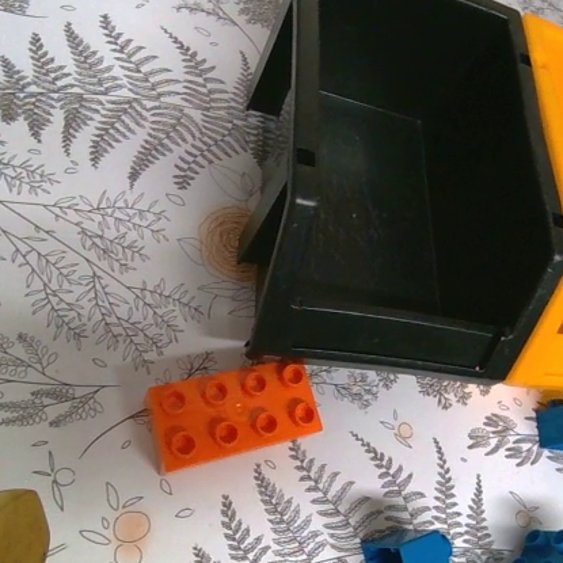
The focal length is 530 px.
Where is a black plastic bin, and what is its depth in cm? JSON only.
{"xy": [406, 238], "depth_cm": 28.6}
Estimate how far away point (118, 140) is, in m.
0.246
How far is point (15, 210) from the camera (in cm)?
21.7
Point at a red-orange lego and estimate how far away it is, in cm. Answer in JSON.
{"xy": [216, 417], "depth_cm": 19.8}
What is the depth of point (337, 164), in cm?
28.5
